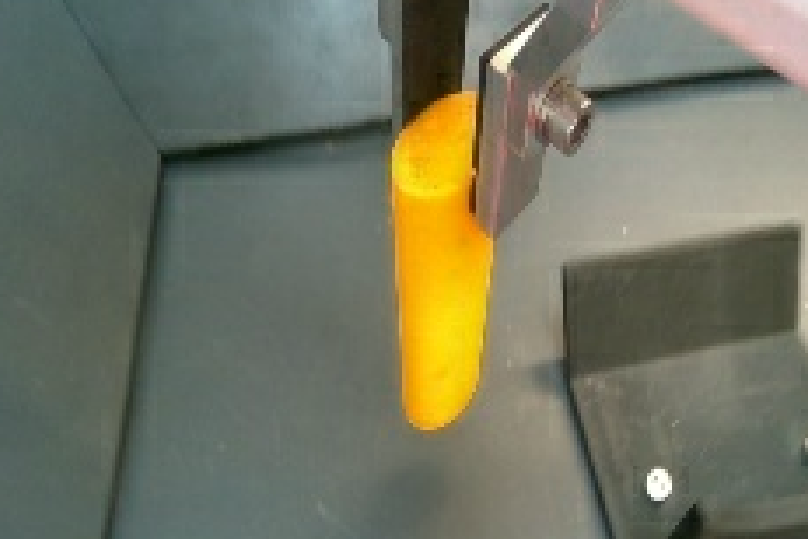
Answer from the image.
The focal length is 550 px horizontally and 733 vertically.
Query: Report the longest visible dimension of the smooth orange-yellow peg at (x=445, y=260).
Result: It's 9.6 cm long.
